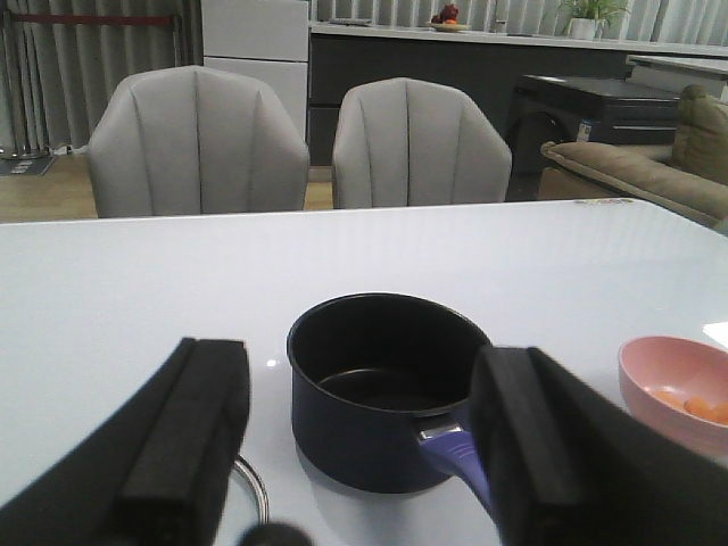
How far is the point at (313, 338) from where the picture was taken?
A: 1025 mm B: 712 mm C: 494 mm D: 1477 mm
C
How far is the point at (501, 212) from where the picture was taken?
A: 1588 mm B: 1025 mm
B
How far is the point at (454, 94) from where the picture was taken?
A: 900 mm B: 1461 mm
B
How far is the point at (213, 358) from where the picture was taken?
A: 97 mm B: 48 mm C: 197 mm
A
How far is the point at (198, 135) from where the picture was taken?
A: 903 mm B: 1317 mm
B
